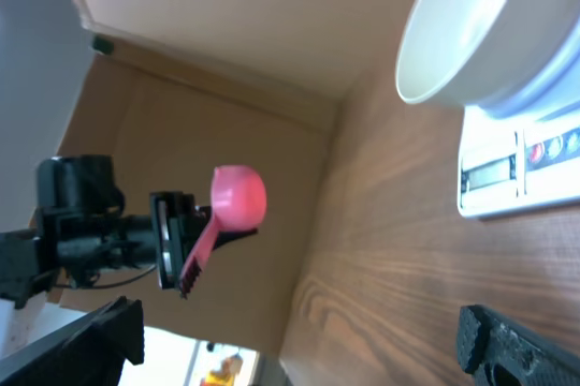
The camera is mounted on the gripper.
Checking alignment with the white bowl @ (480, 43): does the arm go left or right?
right

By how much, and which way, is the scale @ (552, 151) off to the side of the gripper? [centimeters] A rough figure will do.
18 centimeters to the right

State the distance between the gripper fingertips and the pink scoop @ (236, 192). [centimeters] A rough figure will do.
~26 centimeters

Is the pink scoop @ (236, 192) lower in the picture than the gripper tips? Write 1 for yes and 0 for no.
0

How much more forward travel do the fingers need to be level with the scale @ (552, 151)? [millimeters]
~161 millimeters

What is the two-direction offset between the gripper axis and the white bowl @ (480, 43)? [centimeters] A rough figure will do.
11 centimeters to the right, 7 centimeters up

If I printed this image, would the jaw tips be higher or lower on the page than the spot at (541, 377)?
higher

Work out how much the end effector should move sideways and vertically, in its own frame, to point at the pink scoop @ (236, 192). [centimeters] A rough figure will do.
6 centimeters to the left, 7 centimeters down

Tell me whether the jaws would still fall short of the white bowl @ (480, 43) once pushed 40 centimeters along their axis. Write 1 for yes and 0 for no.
0

